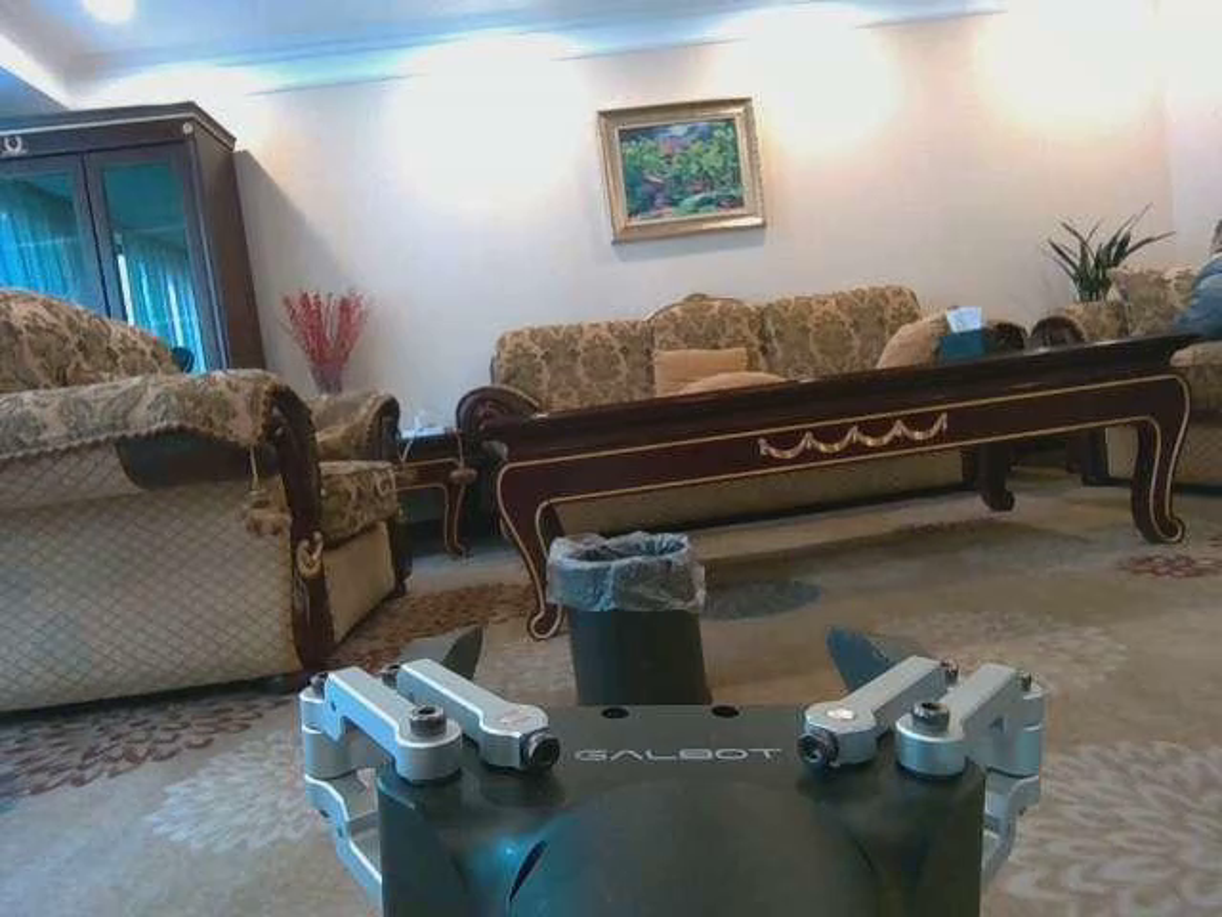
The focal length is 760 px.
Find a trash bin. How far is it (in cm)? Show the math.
Position in the image: (631, 591)
Edge pixels: (569, 623), (697, 617)
Size in pixels = √((697 − 569)² + (623 − 617)²) = 128 px
Actual size ≈ 20.3 cm
Depth = focal length × actual size / size in pixels = 760 × 20.3 / 128 = 120.5 cm
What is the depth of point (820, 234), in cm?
389.8
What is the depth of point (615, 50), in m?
3.803
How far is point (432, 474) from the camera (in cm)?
301.7
